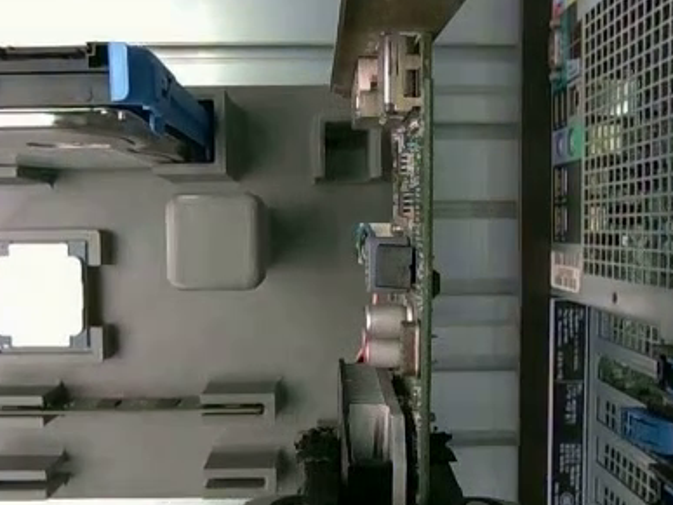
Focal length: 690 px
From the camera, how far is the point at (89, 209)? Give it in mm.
342

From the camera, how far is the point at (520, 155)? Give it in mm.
334

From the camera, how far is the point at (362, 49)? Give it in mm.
143

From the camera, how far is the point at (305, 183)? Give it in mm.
344

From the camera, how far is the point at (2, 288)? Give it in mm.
328

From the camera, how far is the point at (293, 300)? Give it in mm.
347

